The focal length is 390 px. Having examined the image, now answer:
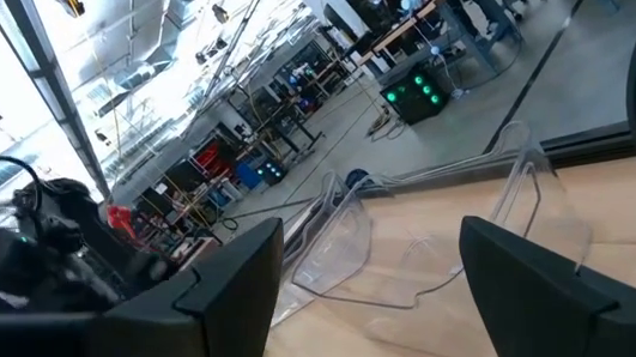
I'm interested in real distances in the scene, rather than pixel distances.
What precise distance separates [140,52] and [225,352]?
17.344ft

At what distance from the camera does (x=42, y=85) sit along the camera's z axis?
2.81 meters

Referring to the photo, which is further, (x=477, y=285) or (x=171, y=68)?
(x=171, y=68)

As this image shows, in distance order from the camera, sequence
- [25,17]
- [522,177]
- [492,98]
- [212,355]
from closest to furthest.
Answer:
[212,355]
[522,177]
[25,17]
[492,98]

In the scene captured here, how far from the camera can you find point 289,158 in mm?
5319

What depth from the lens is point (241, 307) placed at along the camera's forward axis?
0.245 ft

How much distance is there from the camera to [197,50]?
4.80 m

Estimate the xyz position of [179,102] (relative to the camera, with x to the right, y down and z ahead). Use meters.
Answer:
(-1.719, -0.949, 4.895)

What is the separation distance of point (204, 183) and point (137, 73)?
154.1 centimetres

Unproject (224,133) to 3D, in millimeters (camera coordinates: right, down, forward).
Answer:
(-1209, -589, 5122)

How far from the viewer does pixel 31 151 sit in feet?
13.38

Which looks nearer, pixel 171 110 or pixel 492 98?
pixel 492 98

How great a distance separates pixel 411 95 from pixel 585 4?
153.1cm

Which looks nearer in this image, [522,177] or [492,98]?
[522,177]

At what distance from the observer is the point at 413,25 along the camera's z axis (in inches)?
128.08

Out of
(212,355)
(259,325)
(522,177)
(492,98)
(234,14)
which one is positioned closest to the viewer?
(212,355)

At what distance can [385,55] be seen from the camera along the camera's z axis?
140.94 inches

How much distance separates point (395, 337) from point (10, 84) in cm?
407.0

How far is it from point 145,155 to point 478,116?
12.797 ft

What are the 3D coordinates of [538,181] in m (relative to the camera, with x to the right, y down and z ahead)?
(0.162, 0.002, 0.275)

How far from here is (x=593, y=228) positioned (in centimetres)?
30.5

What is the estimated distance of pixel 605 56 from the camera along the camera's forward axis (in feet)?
7.01

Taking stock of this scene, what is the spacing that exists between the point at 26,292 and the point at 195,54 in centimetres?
485.6
